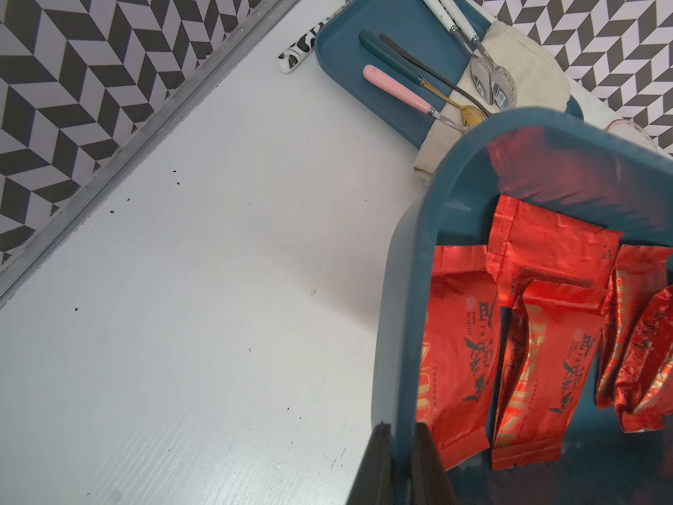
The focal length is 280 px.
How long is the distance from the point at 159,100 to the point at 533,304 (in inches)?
14.82

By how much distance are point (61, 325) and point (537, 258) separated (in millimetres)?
364

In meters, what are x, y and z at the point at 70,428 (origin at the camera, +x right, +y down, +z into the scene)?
(-0.203, 0.128, 0.246)

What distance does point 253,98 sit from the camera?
1.095 ft

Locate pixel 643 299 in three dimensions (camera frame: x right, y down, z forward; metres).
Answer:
(0.208, 0.030, 0.163)

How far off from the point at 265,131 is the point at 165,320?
20.1 centimetres

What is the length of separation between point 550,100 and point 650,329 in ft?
1.08

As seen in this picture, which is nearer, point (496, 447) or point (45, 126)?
point (496, 447)

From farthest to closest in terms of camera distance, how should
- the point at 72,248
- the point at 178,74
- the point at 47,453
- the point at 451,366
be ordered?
1. the point at 178,74
2. the point at 72,248
3. the point at 47,453
4. the point at 451,366

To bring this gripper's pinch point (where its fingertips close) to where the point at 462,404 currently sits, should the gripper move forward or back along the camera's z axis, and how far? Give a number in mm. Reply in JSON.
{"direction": "forward", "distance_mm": 45}

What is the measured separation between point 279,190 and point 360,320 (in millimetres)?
150

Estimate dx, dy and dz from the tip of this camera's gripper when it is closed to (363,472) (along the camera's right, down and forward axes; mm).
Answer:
(-7, -3, -26)

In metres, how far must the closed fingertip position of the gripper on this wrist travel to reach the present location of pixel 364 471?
0.03

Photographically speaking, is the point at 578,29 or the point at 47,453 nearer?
the point at 47,453

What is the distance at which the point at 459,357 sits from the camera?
0.14 meters

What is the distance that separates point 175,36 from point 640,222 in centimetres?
41.0

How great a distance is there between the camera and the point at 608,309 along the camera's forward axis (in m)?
0.17

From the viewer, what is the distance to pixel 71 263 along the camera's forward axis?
0.916 feet

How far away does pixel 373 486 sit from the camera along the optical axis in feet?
0.20

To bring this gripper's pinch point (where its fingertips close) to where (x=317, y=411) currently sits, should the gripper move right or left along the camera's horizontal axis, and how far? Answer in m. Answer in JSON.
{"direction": "left", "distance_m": 0.029}

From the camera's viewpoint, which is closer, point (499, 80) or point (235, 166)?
point (235, 166)

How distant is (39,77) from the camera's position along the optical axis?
23.8 centimetres

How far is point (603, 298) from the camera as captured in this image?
0.16 metres

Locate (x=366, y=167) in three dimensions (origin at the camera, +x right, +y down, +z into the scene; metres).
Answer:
(0.037, -0.090, 0.324)

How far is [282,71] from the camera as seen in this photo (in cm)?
34.2

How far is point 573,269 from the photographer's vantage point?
155 mm

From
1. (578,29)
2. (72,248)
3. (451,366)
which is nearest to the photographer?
(451,366)
